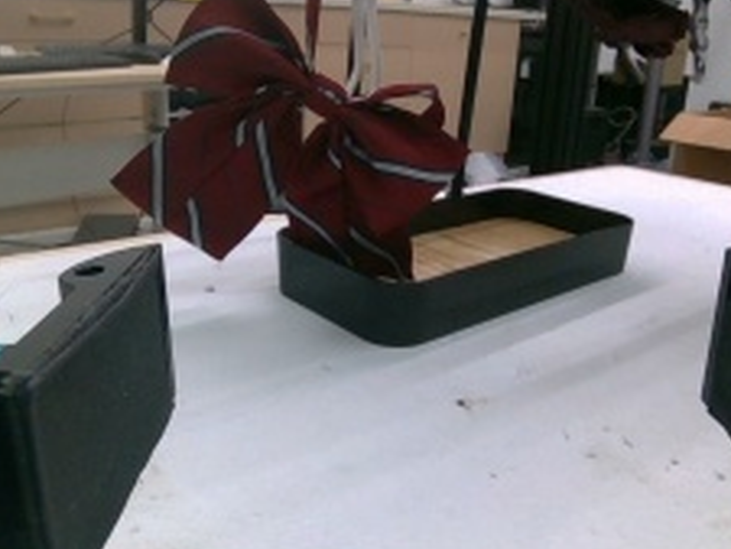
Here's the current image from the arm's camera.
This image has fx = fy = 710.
distance from camera to point (456, 229), in millimeters? A rough figure will do. Answer in JSON.
=> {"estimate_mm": 448}
Quick one: depth of point (27, 524), in millimeters? A rough figure will do. Answer in JSON.
=> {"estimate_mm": 66}
I'd like the distance from the camera to point (401, 472). I need it in millimeters. A rough figure will do. Answer in JSON.
=> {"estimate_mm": 225}
